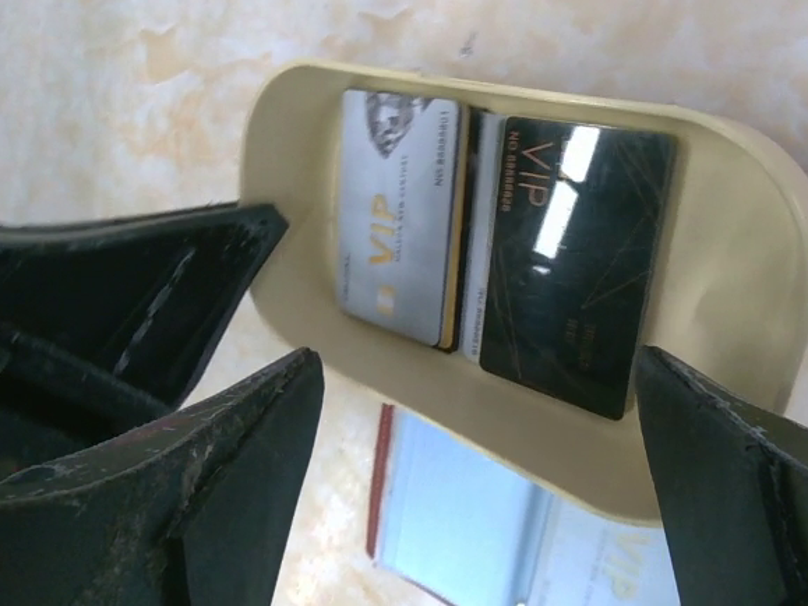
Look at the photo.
Which object is closer to the gripper's fingertips, the dark card at (586, 173) or the silver credit card at (401, 194)?
Answer:
The dark card.
On the screen, which way vertically is the silver credit card at (401, 194) from the tan dish at (738, 285)? Up or down?
Answer:
Up.
Moving the dark card at (586, 173) toward the tan dish at (738, 285): is that a move to the left or to the right in this view?
Answer:
Right.
